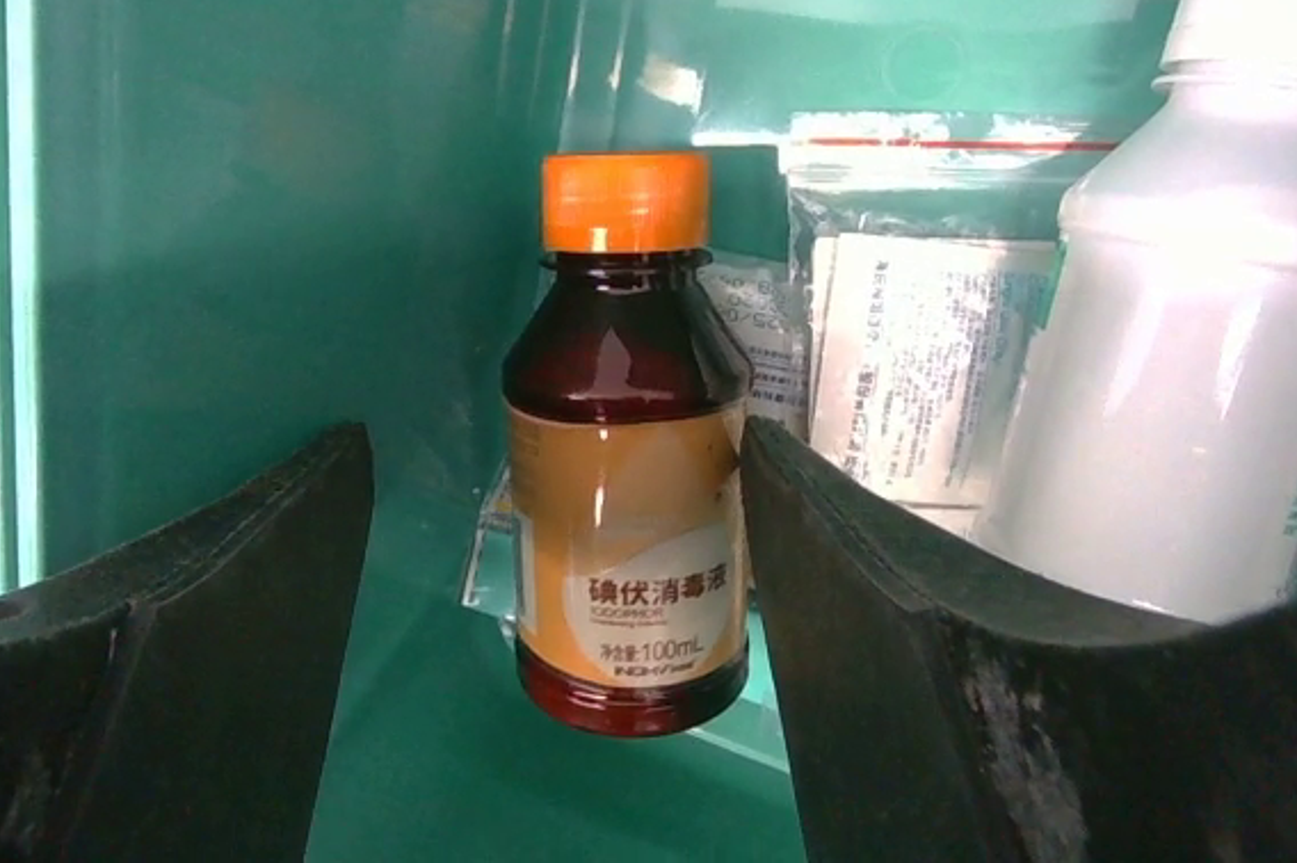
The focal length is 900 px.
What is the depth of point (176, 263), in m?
0.107
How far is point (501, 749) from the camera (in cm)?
20.0
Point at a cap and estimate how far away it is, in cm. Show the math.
Pixel: (622, 202)
Endpoints: (545, 204), (707, 201)
Size in pixels = sqrt((707 - 545)^2 + (204 - 201)^2) = 162 px
Physical size ≈ 2.7 cm
Distance = focal length * physical size / size in pixels = 900 * 2.7 / 162 = 15.0 cm
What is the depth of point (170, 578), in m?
0.084
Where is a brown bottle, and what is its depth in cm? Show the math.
Pixel: (626, 373)
Endpoints: (626, 156), (626, 736)
Size in pixels = 736 - 156 = 580 px
Physical size ≈ 9.8 cm
Distance = focal length * physical size / size in pixels = 900 * 9.8 / 580 = 15.2 cm
